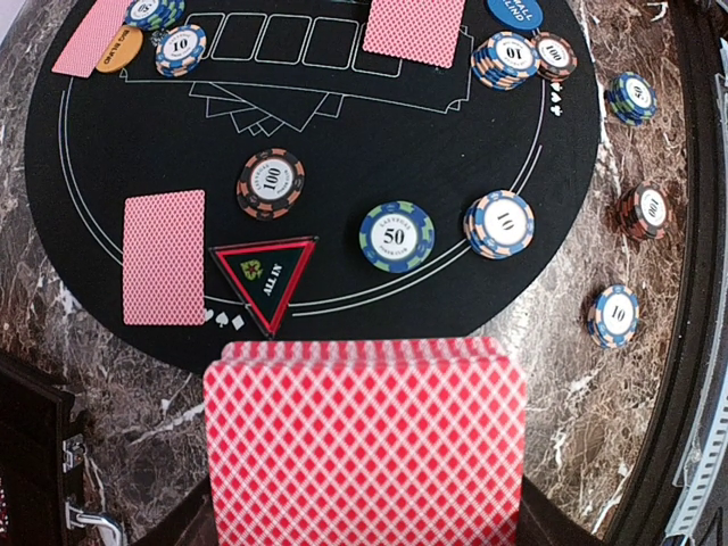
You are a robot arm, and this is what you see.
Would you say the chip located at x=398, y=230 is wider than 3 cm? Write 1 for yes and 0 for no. 1
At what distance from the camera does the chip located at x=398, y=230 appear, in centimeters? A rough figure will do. Maybe 22 cm.
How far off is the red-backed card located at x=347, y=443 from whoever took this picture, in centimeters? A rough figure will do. 7 cm or so.
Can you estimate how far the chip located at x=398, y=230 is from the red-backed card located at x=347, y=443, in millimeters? roughly 165 mm
